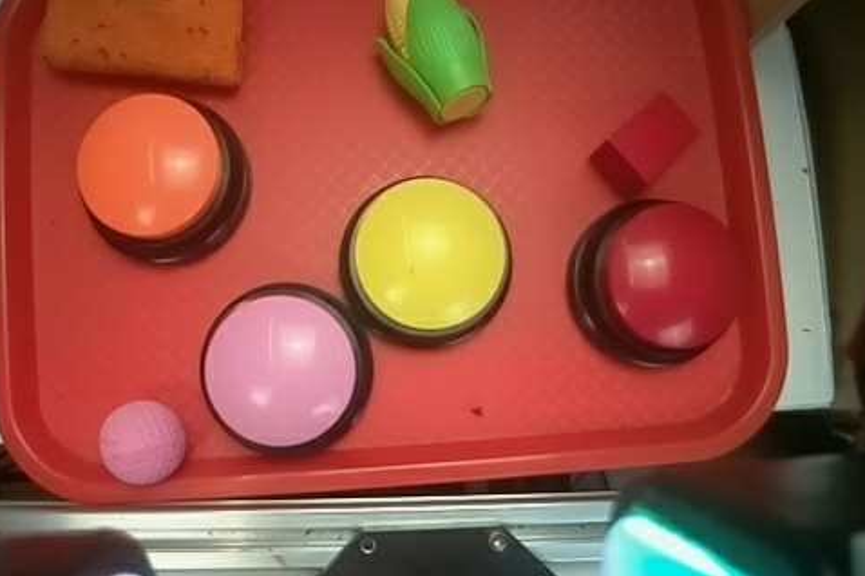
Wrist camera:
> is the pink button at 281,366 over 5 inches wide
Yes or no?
no
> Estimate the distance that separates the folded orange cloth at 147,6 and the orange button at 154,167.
roughly 3.5 inches
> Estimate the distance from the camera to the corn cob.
roughly 10.9 inches
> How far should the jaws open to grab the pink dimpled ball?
roughly 1.6 inches
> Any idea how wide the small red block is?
roughly 1.3 inches
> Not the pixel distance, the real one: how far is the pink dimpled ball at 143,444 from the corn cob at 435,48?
roughly 9.1 inches
